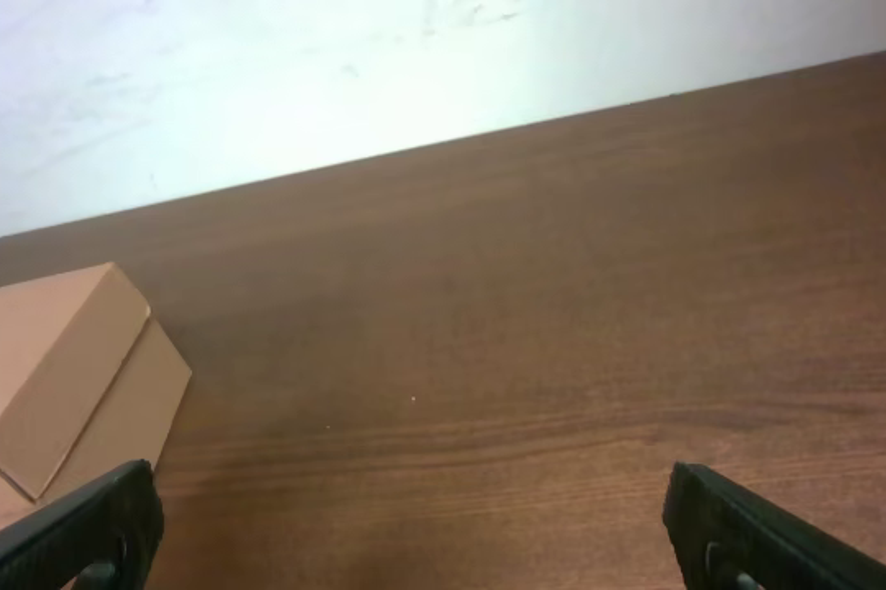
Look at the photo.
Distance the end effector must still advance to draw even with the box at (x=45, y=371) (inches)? 5.4
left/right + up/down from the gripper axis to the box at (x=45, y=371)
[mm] left: 176; down: 65
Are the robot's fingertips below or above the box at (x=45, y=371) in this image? below
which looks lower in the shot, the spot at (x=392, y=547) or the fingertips the spot at (x=392, y=547)
